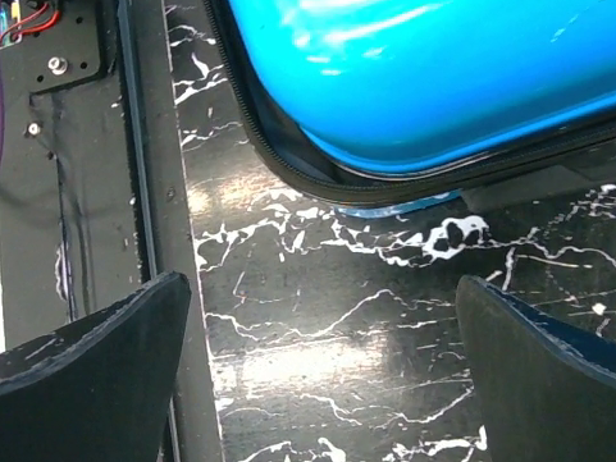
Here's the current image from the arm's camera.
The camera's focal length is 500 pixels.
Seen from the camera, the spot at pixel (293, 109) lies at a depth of 0.17 m.
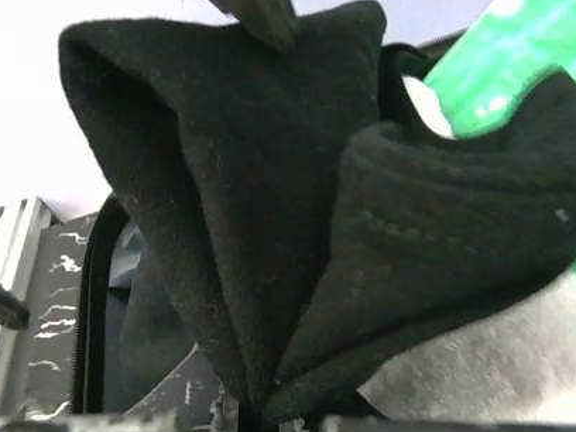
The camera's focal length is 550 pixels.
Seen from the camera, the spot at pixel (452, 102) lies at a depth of 0.29 m.
